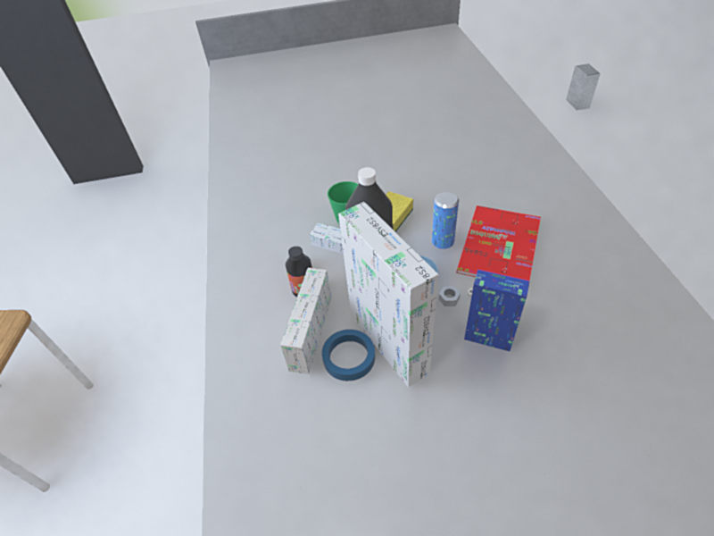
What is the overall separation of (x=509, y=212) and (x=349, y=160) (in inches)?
18.84

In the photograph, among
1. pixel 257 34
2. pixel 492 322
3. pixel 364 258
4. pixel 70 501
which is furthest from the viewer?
pixel 257 34

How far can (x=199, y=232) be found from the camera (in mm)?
2456

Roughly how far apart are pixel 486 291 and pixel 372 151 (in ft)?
2.35

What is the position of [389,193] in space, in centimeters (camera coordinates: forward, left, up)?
(123.4, -8.3, 18.9)

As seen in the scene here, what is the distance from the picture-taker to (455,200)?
1.05 m

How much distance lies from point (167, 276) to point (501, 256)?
168.4 centimetres

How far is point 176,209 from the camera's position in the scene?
102.05 inches

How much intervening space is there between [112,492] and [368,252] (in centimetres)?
141.3

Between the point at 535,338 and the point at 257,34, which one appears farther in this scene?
the point at 257,34

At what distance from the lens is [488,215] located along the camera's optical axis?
3.902 feet

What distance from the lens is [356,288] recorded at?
912mm

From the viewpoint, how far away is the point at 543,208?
3.969ft

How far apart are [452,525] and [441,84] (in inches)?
54.23

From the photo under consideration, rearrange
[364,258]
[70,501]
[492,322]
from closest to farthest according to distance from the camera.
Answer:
[364,258], [492,322], [70,501]

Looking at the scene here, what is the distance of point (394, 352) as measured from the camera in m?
0.89

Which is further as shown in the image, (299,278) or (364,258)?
(299,278)

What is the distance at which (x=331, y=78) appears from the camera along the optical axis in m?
1.74

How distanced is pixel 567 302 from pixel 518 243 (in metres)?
0.18

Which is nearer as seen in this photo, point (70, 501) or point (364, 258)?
point (364, 258)

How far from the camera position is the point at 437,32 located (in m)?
1.94

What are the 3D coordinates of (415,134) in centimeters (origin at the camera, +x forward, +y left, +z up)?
(146.6, -17.6, 40.3)

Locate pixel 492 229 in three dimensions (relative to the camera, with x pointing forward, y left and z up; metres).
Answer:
(1.157, -0.322, 0.092)
